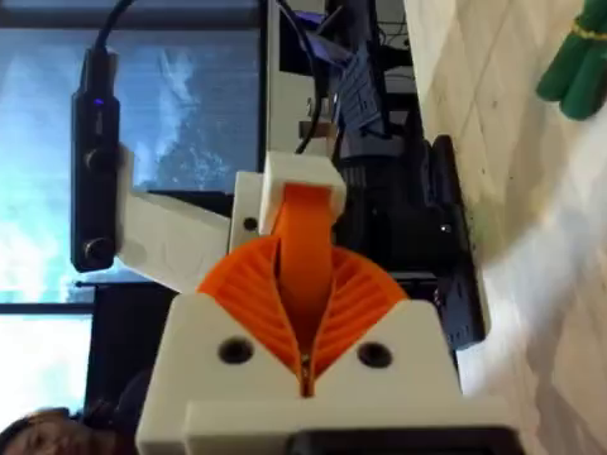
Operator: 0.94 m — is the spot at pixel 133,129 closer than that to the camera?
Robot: no
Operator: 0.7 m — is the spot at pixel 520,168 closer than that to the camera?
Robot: yes
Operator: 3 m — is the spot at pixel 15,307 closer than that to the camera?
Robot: yes
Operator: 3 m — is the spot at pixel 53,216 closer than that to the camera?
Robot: yes
